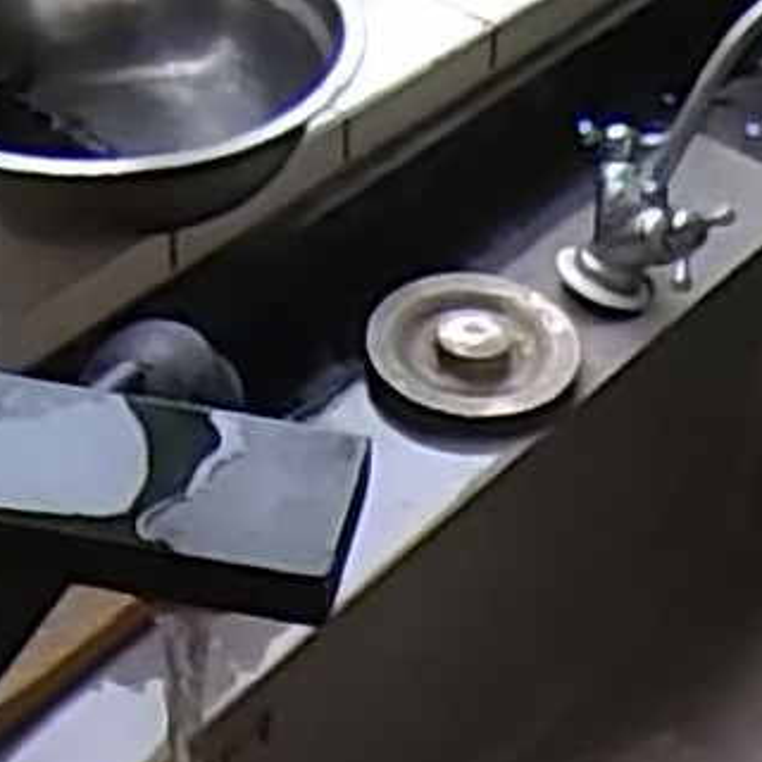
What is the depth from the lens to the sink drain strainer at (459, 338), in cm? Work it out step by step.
Opposite edges: (363, 346), (582, 347)
Physical size across the view ≈ 9.0 cm
Size in pixels = √((582 − 363)² + (347 − 346)²) = 219 px
Focal length ≈ 1690 px
Depth = focal length × physical size / size in pixels = 1690 × 9.0 / 219 = 69.5 cm
